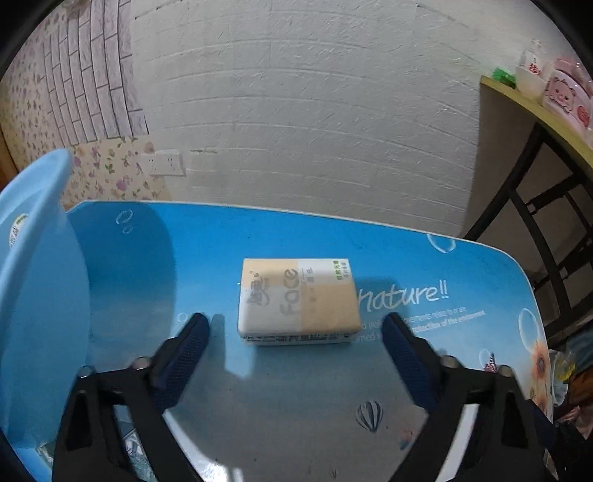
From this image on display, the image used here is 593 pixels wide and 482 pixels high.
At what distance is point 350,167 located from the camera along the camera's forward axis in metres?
0.587

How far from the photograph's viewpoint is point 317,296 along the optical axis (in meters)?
0.117

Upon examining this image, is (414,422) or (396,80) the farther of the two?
(396,80)

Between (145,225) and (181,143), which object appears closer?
(145,225)

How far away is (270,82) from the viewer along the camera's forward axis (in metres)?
0.423

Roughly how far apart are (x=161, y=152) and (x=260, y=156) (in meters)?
0.341

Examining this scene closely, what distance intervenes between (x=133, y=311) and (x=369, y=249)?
0.584 ft

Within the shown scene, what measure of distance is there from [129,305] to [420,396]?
17.3 centimetres

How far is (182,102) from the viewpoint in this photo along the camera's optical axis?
1.518 ft

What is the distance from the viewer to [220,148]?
0.583m

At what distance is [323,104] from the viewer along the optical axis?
45.7 centimetres

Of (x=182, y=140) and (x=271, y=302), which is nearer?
(x=271, y=302)

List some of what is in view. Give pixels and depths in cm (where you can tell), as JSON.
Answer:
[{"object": "blue printed table", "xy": [426, 259], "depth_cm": 16.8}, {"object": "light blue basin", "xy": [33, 289]}]

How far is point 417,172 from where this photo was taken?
0.556 meters

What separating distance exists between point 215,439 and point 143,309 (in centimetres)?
9.3

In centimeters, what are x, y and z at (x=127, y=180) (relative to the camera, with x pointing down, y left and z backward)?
(-28.7, 67.5, -69.8)

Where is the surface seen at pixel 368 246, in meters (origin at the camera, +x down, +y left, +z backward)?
(-0.004, -0.056, -0.171)

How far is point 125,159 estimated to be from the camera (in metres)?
0.616
